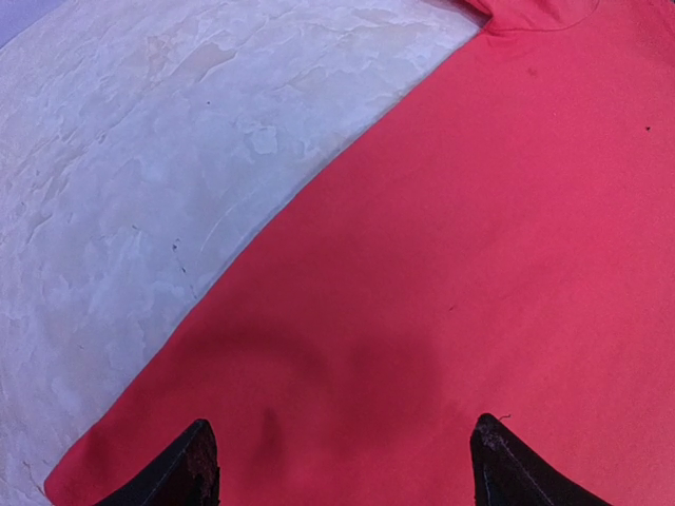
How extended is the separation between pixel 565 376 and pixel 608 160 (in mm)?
125

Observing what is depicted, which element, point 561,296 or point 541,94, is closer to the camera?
point 561,296

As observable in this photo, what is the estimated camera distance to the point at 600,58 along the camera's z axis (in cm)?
19.0

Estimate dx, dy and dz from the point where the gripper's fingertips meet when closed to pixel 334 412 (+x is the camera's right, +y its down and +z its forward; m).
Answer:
(-0.003, 0.018, 0.057)

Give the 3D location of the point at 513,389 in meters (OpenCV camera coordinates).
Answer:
(0.079, 0.062, 0.149)

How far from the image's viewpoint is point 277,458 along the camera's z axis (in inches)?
5.79

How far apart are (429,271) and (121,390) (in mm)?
162

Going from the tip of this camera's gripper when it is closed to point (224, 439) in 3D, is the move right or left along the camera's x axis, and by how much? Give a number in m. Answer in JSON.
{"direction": "left", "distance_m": 0.053}

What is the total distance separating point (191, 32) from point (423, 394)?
258 mm

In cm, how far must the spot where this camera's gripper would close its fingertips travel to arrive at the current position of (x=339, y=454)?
6.4

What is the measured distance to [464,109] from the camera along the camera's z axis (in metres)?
0.182

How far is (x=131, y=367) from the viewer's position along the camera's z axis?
0.527 feet

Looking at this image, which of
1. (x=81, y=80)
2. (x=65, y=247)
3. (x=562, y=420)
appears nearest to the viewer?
(x=562, y=420)

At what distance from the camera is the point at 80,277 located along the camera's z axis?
17.2 centimetres

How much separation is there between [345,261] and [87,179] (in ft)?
0.533

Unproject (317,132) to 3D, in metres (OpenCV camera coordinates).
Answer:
(-0.010, -0.062, 0.184)

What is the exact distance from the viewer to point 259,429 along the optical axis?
0.494 ft

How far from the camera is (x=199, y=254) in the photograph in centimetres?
17.2

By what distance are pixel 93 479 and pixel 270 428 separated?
10.8 cm

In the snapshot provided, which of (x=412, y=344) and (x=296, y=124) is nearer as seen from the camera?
(x=412, y=344)

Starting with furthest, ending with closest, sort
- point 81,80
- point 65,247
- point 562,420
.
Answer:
point 81,80, point 65,247, point 562,420

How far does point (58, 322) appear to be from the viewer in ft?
0.547

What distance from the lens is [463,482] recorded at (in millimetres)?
140

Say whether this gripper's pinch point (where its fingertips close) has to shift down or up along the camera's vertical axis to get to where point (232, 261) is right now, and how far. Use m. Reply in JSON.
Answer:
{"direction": "up", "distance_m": 0.047}

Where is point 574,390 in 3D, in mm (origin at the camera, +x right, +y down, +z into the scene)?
(114, 66, 147)

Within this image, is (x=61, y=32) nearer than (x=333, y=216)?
No

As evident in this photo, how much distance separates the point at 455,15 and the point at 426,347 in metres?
0.207
